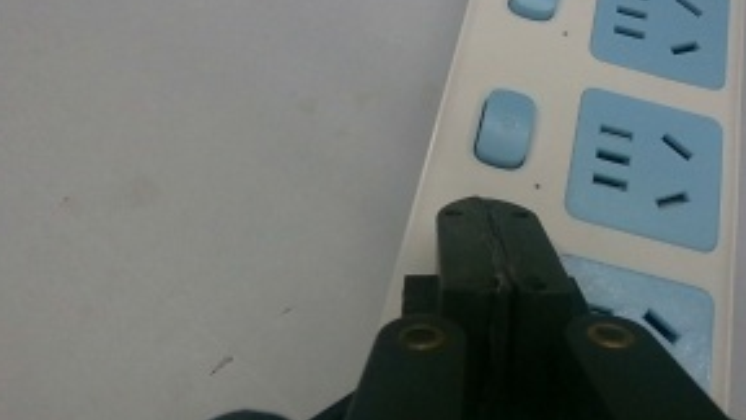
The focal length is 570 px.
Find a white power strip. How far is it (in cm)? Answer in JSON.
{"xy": [591, 105], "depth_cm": 13.1}
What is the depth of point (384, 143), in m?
0.16
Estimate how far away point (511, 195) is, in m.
0.12
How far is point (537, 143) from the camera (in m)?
0.13
